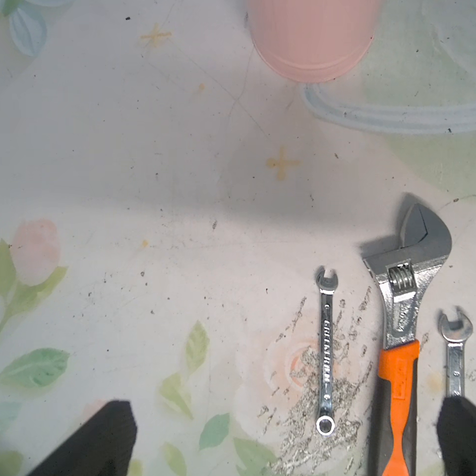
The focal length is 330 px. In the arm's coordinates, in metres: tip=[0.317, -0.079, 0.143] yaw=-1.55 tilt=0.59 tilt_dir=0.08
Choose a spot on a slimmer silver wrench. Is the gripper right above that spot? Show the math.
Slimmer silver wrench: at (327, 282)
Going straight down, the gripper lands at: (293, 317)
Error right in the image ≈ 0.023 m
Error up in the image ≈ 0.023 m
Image right, in the arm's axes = (cos(yaw), sin(yaw)) = (cos(-1.55), sin(-1.55)) = (0.021, -1.000)
Image up, in the arm's axes = (-sin(yaw), cos(yaw)) = (1.000, 0.021)
Move = error right × image right + error up × image up = 0.023 × (0.021, -1.000) + 0.023 × (1.000, 0.021) = (0.023, -0.023) m
Target = tip + move = (0.317, -0.079) + (0.023, -0.023) = (0.340, -0.102) m
Length of the move = √(0.023² + (-0.023)²) = 0.033 m
Lined up (within 0.02 m)? 0.033 ≥ 0.02, so no
